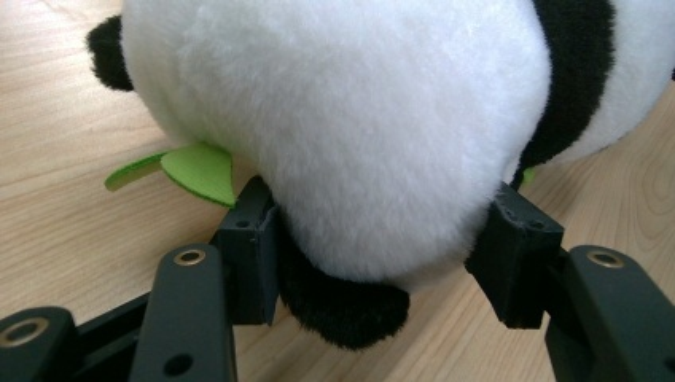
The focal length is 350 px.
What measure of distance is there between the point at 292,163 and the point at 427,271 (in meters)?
0.04

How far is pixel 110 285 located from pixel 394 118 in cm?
11.3

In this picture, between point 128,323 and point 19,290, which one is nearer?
point 128,323

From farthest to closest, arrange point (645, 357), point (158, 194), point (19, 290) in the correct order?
1. point (158, 194)
2. point (19, 290)
3. point (645, 357)

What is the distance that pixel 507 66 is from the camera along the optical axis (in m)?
0.07

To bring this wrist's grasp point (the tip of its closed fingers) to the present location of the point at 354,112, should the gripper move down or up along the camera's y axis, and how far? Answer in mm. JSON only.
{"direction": "up", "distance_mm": 18}

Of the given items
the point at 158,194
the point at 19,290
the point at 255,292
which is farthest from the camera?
the point at 158,194

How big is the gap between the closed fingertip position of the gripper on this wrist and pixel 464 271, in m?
0.08

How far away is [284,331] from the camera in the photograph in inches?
4.92

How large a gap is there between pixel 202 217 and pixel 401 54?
0.11m

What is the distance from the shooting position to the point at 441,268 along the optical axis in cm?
8.3

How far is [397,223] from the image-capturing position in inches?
2.97

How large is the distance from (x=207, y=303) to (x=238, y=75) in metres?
0.05

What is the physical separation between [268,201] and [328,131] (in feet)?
0.08

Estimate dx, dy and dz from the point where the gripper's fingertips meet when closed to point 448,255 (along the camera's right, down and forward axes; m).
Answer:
(0.016, 0.013, -0.030)

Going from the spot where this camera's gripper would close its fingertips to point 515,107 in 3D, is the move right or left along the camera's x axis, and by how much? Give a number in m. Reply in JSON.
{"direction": "right", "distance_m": 0.029}

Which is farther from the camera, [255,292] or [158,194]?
[158,194]

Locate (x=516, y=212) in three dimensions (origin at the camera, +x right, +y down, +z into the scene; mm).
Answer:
(38, 5, 74)

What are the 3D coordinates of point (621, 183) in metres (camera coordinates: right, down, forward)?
(0.201, -0.005, 0.243)

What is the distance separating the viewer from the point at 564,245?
19.1 cm

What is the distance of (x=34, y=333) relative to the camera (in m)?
0.05

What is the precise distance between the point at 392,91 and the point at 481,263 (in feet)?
0.15

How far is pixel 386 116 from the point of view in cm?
7.0

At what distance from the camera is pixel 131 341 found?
0.06 meters

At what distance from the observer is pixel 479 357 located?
0.14m

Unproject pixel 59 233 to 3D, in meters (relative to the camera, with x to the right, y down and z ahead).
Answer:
(-0.101, 0.015, 0.124)

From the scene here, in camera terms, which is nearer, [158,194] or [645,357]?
[645,357]
